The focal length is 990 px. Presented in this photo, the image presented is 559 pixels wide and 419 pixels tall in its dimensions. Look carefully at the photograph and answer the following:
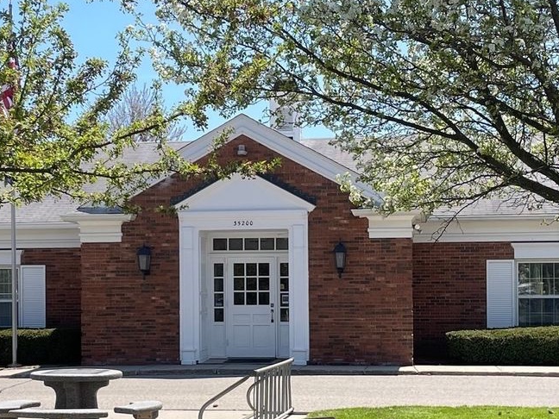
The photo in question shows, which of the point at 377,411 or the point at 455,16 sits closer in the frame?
the point at 455,16

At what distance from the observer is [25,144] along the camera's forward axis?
22.1ft

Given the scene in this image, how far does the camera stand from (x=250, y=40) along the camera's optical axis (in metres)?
9.33

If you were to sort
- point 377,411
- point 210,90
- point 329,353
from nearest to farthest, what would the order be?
point 210,90
point 377,411
point 329,353

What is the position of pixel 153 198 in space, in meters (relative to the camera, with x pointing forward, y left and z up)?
(21.01, 2.68, 0.23)

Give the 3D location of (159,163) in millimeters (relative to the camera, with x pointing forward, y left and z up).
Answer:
(8993, 1099, 421)

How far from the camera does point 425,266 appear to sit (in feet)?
74.7

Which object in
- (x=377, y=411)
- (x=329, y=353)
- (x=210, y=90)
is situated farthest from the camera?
(x=329, y=353)

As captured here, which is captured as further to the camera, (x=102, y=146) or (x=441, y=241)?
(x=441, y=241)

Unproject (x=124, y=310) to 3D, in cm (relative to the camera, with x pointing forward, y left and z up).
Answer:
(2110, 334, -218)

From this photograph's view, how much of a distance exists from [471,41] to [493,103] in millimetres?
590

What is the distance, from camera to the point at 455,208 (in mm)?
22075

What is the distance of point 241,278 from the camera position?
21.5 m

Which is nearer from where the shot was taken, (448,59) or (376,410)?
(448,59)

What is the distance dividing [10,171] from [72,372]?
4369mm

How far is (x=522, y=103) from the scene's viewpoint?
343 inches

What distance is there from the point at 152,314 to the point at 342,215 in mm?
4588

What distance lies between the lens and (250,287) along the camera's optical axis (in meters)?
21.5

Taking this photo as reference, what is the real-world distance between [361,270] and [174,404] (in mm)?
7380

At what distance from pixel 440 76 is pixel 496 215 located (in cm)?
1364

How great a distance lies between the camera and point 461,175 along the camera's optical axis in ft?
35.3

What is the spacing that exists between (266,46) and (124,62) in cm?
164

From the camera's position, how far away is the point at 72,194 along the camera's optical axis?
7802 mm
